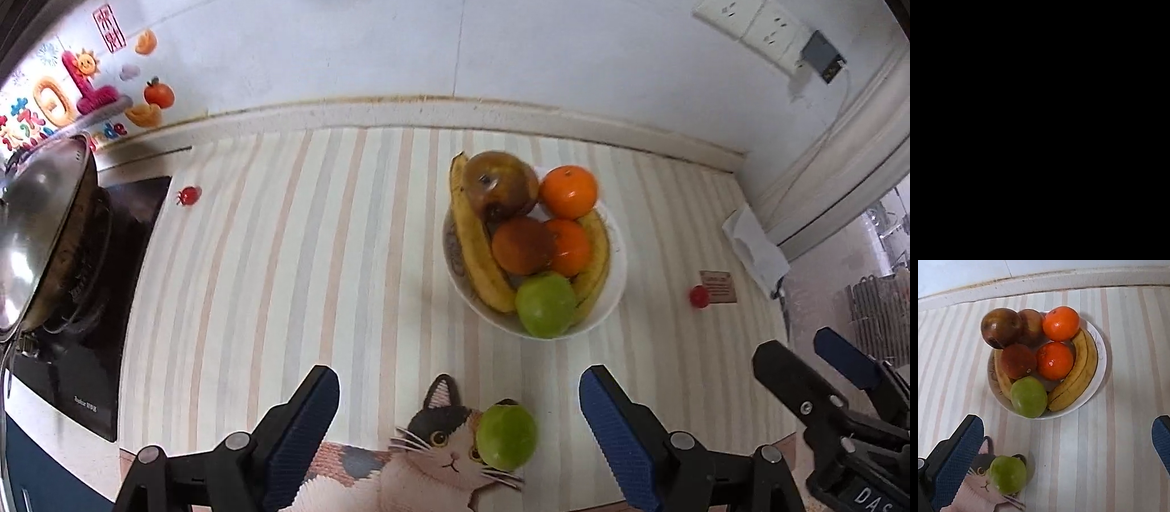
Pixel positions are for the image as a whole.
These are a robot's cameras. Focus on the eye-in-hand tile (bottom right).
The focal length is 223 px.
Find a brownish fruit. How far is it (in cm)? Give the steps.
Pixel: (1019, 364)
Endpoints: (1001, 365), (1035, 356)
Span in the image = √((1035 − 1001)² + (365 − 356)²) = 35 px
Physical span ≈ 5.2 cm
Distance from the camera = focal length × physical span / span in the image = 223 × 5.2 / 35 = 33.1 cm
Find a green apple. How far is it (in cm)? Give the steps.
Pixel: (1029, 397)
Endpoints: (1024, 377), (1033, 418)
Span in the image = √((1033 − 1024)² + (418 − 377)²) = 42 px
Physical span ≈ 6.0 cm
Distance from the camera = focal length × physical span / span in the image = 223 × 6.0 / 42 = 31.9 cm
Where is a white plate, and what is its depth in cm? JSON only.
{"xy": [1102, 360], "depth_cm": 35.8}
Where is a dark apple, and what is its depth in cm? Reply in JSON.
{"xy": [1001, 328], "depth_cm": 31.7}
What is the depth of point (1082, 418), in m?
0.344
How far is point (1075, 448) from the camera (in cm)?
32.3
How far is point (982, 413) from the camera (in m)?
0.372
